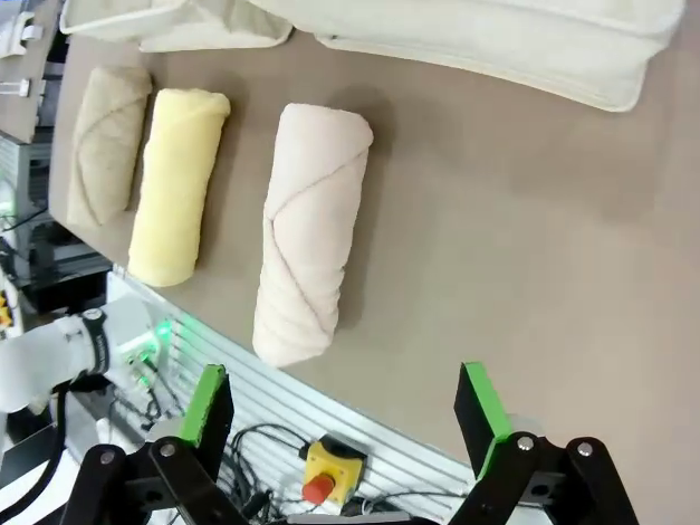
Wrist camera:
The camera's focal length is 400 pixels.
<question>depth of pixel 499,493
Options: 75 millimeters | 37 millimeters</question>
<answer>75 millimeters</answer>
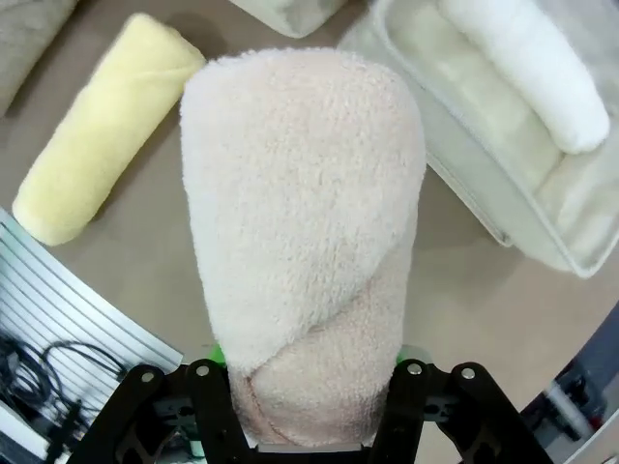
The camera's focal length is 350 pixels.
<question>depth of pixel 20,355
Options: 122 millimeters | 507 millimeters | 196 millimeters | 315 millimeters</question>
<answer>507 millimeters</answer>
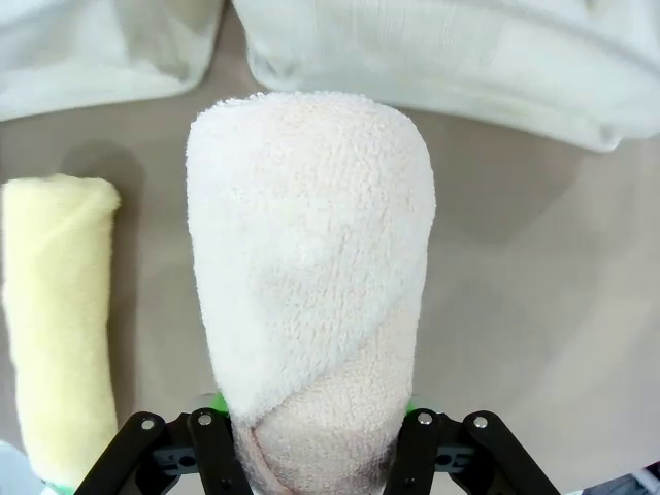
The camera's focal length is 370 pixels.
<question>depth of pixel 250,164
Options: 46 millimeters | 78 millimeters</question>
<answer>78 millimeters</answer>
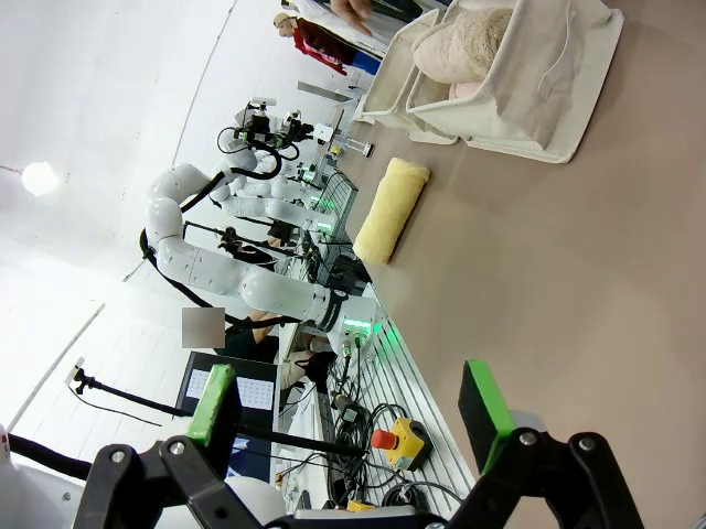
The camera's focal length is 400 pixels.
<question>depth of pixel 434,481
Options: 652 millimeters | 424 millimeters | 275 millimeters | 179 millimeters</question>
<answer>652 millimeters</answer>
